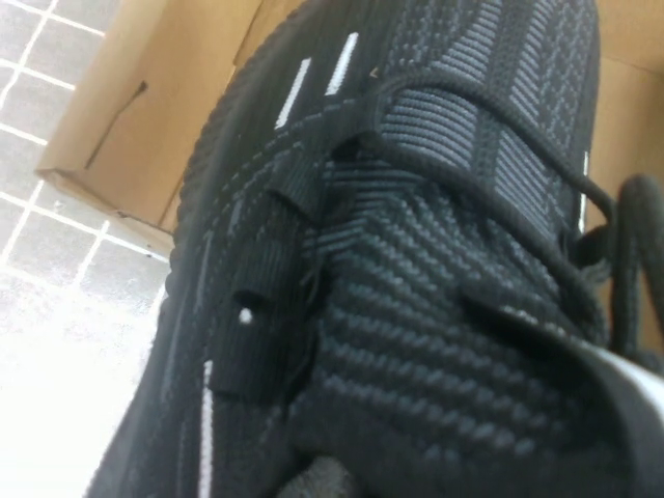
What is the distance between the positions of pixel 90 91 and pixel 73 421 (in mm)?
193

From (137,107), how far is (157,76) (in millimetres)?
20

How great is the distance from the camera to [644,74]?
368mm

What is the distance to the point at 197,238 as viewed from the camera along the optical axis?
12.5 centimetres

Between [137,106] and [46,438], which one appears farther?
[46,438]

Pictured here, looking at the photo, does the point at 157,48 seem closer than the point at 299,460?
No

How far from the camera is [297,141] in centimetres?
12.1

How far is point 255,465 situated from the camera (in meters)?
0.086

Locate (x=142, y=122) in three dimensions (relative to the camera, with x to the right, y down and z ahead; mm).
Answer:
(-85, -63, 296)

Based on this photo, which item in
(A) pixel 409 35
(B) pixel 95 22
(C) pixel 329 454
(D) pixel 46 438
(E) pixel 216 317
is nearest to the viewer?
(C) pixel 329 454

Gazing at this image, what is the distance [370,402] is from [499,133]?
0.072 m

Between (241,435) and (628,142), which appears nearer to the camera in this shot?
(241,435)

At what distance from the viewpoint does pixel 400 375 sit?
7.5cm

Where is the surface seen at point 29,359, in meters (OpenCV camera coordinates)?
(-0.170, 0.059, 0.364)

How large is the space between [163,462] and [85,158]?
0.620 feet

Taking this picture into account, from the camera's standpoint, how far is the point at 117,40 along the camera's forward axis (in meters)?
0.264

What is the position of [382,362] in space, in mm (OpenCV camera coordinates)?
(7, 13, 77)

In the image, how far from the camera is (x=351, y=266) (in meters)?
0.092

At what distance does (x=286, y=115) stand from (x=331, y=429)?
0.241 feet

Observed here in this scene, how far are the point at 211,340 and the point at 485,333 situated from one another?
0.153 ft

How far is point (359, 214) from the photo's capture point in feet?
0.332

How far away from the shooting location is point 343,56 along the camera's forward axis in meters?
0.131

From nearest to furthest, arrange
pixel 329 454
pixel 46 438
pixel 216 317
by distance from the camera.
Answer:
pixel 329 454, pixel 216 317, pixel 46 438
